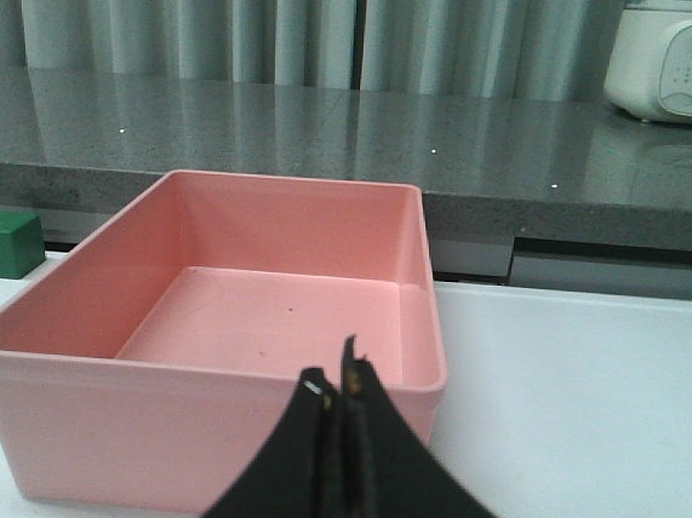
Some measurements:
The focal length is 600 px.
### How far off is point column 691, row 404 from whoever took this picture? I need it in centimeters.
44.7 centimeters.

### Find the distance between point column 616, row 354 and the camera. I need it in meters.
Approximately 0.503 meters.

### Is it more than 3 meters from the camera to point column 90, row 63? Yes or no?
No

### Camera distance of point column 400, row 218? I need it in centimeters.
About 56.3 centimeters.

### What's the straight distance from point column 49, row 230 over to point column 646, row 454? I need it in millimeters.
About 570 millimeters apart.

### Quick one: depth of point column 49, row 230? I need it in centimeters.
Close to 61.6 centimeters.

